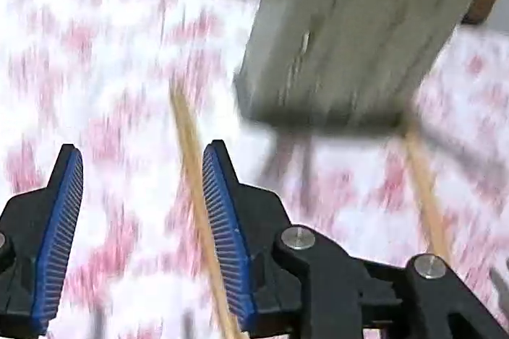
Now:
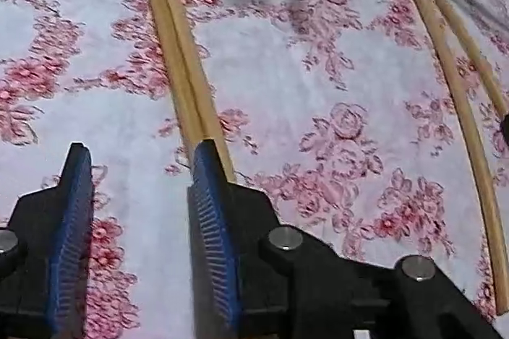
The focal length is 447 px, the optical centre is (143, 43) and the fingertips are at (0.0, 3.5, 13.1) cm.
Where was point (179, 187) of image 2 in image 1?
out of view
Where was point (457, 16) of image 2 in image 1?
[445, 173]
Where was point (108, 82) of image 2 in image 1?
[162, 268]
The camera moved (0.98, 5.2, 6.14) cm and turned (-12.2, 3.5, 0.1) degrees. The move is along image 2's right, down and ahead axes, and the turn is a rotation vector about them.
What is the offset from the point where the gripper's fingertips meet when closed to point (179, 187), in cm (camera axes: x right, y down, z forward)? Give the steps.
Match in image 1: out of view, so can't triangulate
Depth by eye ≈ 14.0 cm
Right of the camera ≈ 1.2 cm
Down from the camera ≈ 4.7 cm
From the fingertips = (right, down, depth) - fingertips = (1.2, 4.7, 14.0) - (0.0, 3.5, 13.1) = (1.2, 1.2, 0.9) cm
Between the fingers? maybe
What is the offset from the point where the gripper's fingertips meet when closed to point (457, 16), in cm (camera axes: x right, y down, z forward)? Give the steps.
Match in image 1: (445, 173)
Lens distortion: too large to triangulate
Depth by eye ≈ 23.2 cm
Right of the camera ≈ 19.9 cm
Down from the camera ≈ -1.7 cm
From the fingertips = (right, down, depth) - fingertips = (19.9, -1.7, 23.2) - (0.0, 3.5, 13.1) = (19.9, -5.2, 10.1) cm
Between the fingers? no
